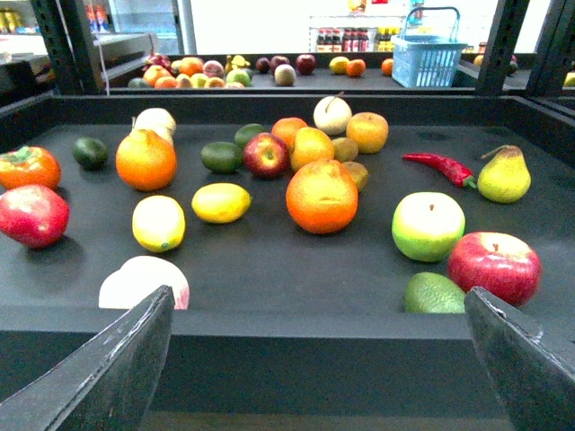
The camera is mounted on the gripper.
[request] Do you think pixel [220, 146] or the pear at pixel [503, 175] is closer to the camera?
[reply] The pear at pixel [503, 175].
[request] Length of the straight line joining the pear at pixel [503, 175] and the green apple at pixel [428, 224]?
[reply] Around 0.236 m.
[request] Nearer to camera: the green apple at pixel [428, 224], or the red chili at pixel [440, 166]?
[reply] The green apple.
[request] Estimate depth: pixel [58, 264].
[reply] Around 0.432 m.
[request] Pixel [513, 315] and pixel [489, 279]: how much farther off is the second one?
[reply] Around 0.247 m.
